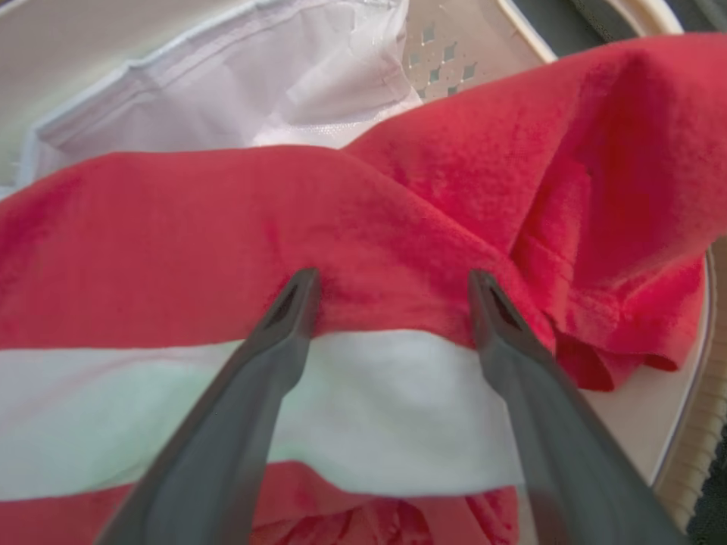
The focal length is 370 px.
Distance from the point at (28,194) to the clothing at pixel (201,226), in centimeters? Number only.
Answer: 4.6
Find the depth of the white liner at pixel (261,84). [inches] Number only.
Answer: 6.4
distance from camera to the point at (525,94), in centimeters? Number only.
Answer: 10.0
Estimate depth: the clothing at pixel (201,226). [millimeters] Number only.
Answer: 109
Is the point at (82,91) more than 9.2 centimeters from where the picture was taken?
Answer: Yes
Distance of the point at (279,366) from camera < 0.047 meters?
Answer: No
